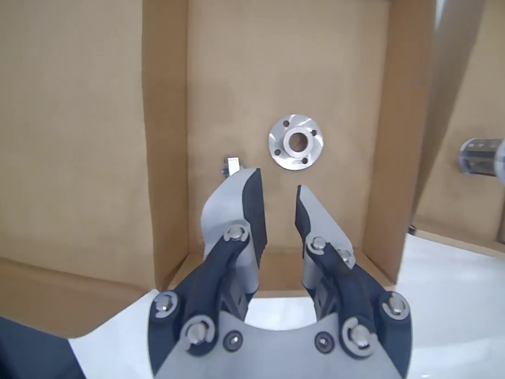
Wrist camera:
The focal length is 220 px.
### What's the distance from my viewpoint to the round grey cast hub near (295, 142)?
22.9 cm

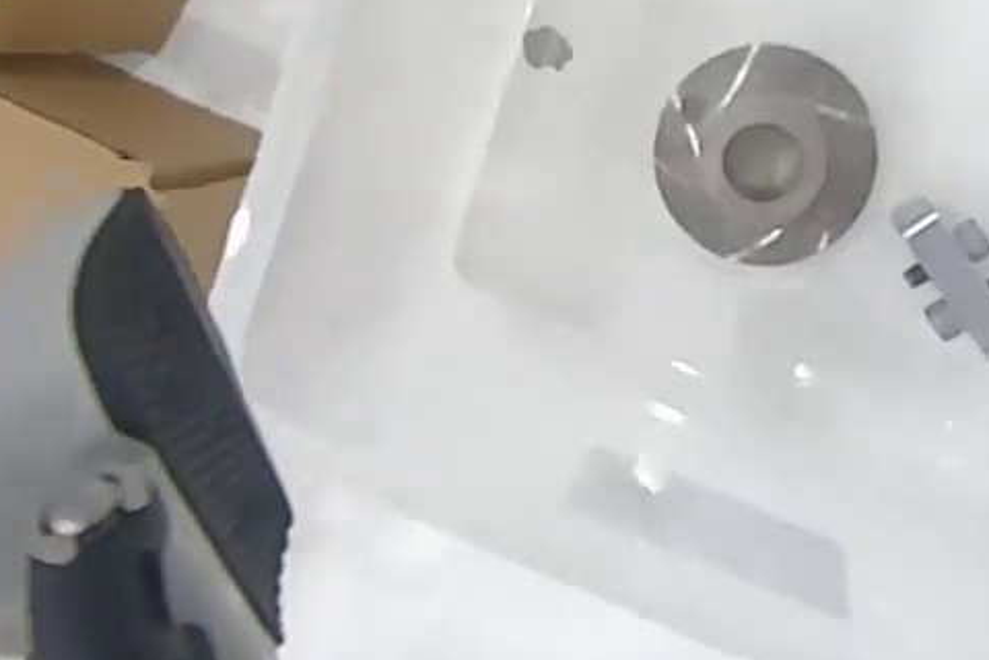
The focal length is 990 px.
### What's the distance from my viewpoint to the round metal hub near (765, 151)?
24.0 cm

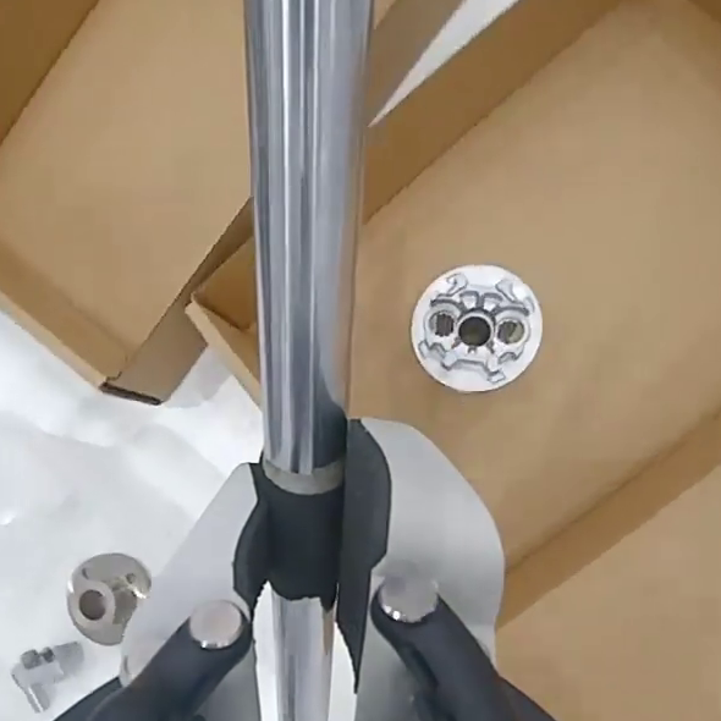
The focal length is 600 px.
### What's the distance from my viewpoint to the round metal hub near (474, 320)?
27.6 cm

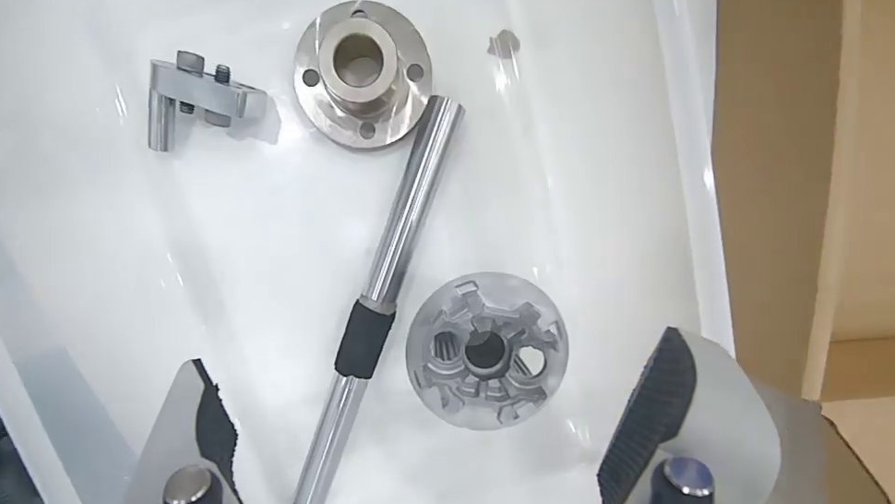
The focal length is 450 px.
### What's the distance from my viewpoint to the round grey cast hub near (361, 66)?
18.2 cm

